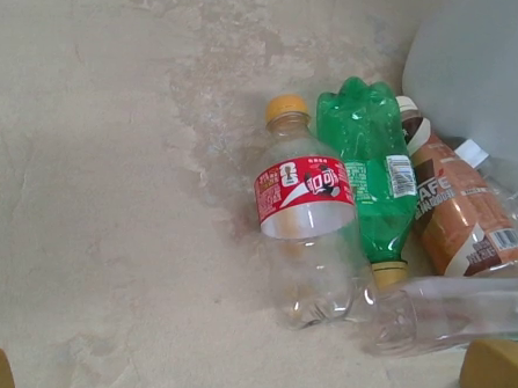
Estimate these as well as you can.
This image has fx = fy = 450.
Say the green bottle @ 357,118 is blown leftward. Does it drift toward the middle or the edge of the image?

the middle

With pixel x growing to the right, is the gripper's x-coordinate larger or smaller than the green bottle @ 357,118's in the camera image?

smaller

